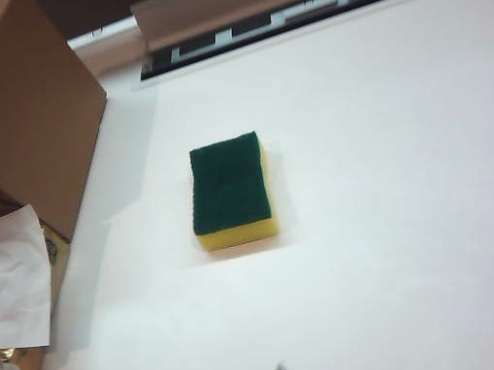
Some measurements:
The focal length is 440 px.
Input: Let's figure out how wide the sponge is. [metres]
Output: ~0.066 metres
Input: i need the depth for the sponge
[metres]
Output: ~0.381 metres
